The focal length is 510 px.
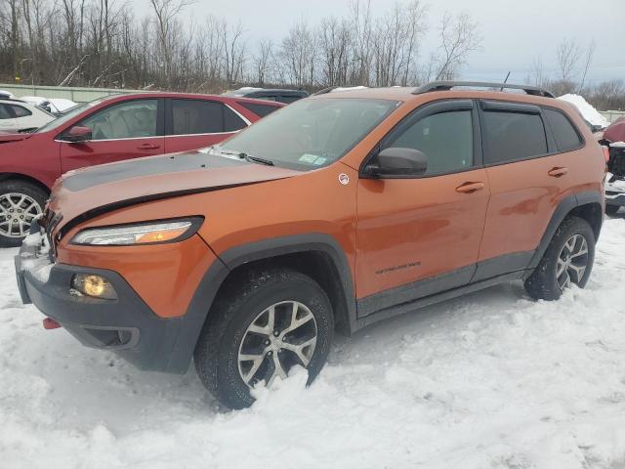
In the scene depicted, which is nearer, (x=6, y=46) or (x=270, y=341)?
(x=270, y=341)

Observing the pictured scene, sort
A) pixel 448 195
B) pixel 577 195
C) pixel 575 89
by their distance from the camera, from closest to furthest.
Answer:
1. pixel 448 195
2. pixel 577 195
3. pixel 575 89

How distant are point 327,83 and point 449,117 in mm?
40634

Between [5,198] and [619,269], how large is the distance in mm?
6390

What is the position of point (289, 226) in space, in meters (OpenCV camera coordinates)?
(-0.12, -0.04, 2.61)

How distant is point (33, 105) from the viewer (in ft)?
36.0

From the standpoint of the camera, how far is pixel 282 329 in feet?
9.03

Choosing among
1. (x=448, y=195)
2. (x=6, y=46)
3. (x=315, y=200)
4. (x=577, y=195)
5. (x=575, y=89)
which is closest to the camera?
(x=315, y=200)

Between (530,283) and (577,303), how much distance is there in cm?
39

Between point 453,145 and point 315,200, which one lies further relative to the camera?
point 453,145

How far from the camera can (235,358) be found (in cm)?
258

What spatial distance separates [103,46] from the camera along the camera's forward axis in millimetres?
39000

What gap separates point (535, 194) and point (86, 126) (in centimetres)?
471

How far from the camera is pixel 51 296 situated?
2.39 meters

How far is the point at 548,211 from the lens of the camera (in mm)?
3949

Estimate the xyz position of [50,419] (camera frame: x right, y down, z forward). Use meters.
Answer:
(-1.32, 0.93, 2.58)

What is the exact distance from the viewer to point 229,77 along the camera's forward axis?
46.5m

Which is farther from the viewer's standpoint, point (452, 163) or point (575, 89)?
point (575, 89)

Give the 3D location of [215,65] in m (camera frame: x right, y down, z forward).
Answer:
(-8.19, -14.20, 43.34)

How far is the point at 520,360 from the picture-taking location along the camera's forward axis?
3.32 metres

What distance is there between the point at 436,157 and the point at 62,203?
2.25 metres

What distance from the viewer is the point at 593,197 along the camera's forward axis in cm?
430

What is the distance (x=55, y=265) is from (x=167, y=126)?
13.1ft
